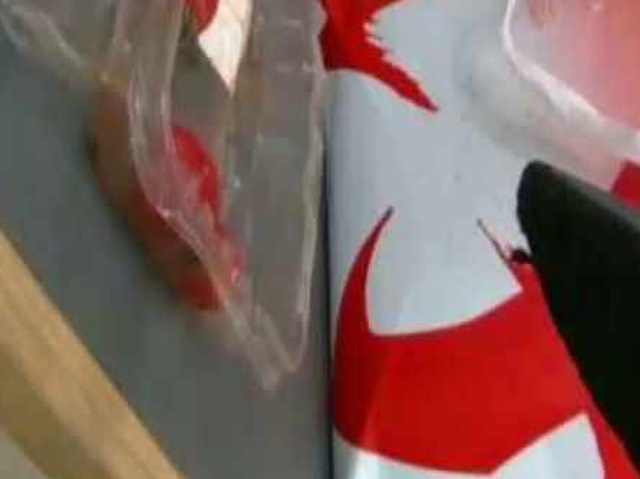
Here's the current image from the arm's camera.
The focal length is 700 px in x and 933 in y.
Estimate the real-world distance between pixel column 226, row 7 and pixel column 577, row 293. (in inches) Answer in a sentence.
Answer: The segment joining pixel column 226, row 7 and pixel column 577, row 293 has a length of 7.2 inches.
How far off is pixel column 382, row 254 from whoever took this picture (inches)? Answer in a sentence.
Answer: Seen from the camera, pixel column 382, row 254 lies at a depth of 15.1 inches.
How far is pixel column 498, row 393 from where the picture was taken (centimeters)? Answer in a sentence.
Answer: In camera coordinates, pixel column 498, row 393 has a depth of 34.2 centimeters.
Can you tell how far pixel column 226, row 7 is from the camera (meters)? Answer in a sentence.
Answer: From the lens, pixel column 226, row 7 is about 0.268 meters away.
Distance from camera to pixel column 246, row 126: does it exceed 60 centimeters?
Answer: No.
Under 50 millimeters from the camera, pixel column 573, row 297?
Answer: No.
